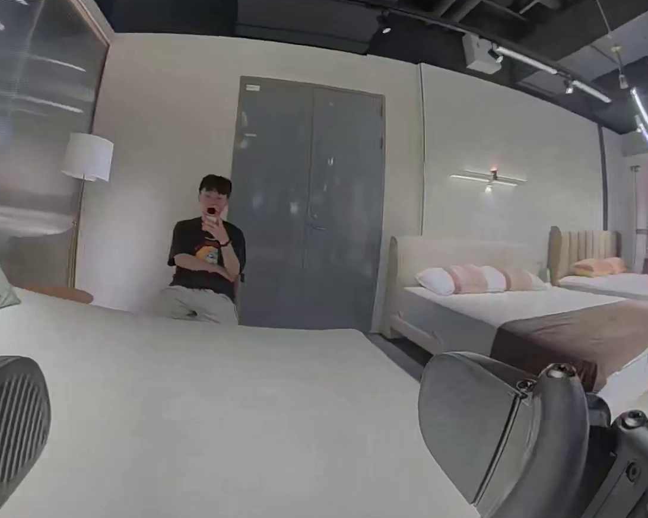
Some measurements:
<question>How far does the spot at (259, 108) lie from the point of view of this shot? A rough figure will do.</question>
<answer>Roughly 9 ft from the viewpoint.</answer>
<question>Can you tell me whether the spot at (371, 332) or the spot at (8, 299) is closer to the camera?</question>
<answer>The spot at (8, 299), I think.</answer>
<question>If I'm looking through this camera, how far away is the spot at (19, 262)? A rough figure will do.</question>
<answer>It's roughly 5 ft from the lens.</answer>
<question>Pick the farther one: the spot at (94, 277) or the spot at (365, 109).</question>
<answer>The spot at (365, 109) sits farther back.</answer>
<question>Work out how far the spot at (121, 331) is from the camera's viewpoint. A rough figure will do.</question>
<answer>Around 3 ft.</answer>
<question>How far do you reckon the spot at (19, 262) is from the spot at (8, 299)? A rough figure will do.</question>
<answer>Approximately 3 ft.</answer>
